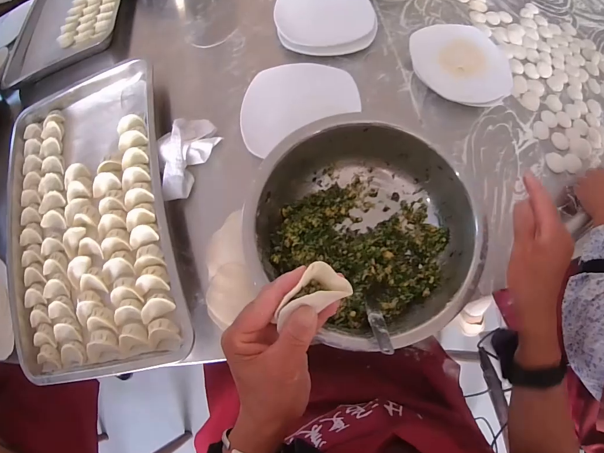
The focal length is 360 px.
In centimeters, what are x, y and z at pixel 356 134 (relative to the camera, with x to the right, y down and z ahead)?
(7.2, -12.3, 46.8)

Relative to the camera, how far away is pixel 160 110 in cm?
60.1

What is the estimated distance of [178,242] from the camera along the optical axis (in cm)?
53.6

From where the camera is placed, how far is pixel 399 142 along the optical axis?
0.463 meters

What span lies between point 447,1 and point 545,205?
58.5cm

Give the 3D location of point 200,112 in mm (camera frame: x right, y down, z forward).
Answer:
(-177, -183, 566)

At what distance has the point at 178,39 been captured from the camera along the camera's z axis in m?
0.617

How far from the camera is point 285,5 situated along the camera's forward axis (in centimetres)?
58.1

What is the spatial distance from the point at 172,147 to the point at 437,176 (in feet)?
1.213

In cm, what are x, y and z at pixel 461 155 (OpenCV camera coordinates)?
(24.8, -10.9, 51.5)

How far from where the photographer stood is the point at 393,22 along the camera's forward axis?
599mm

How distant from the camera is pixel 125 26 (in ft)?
2.262

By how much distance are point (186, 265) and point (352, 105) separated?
0.347 metres

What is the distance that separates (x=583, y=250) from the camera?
389 mm

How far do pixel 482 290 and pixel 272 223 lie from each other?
0.306 meters

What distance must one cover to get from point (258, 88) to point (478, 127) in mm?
366

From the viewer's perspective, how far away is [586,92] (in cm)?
54.6
